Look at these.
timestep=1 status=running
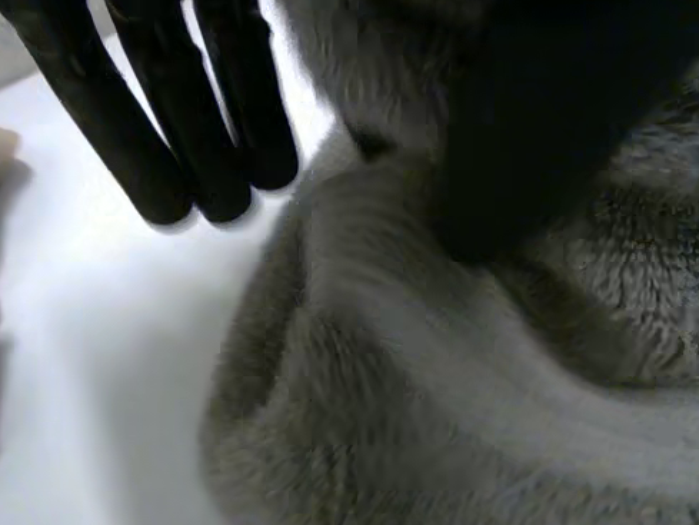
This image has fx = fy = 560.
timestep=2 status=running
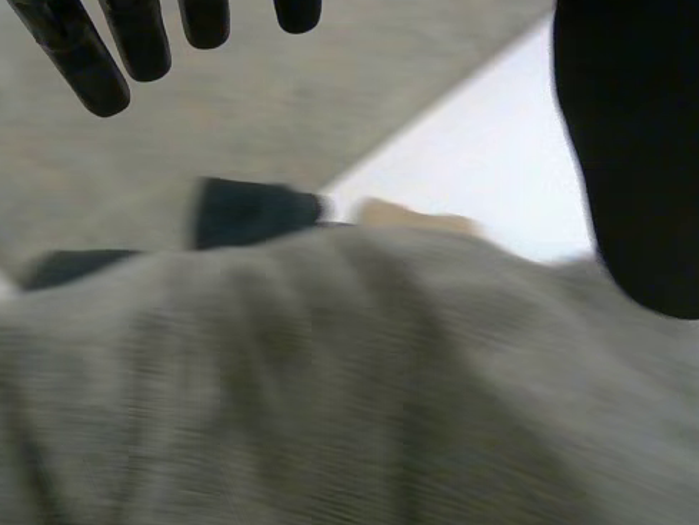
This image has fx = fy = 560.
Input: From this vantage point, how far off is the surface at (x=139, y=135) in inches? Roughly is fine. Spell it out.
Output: twenty-two inches
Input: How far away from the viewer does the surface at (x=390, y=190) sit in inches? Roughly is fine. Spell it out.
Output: twenty-one inches
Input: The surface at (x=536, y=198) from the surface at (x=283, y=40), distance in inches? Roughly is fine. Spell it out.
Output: thirteen inches
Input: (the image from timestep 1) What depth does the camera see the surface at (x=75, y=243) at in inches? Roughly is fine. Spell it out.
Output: ten inches
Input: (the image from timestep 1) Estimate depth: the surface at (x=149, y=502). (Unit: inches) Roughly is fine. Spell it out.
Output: six inches
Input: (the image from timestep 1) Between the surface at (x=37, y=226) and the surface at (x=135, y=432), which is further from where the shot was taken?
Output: the surface at (x=37, y=226)
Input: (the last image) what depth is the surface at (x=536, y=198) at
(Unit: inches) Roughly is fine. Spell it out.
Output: fifteen inches
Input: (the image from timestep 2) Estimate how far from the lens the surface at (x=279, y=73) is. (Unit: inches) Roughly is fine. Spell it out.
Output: twenty-three inches
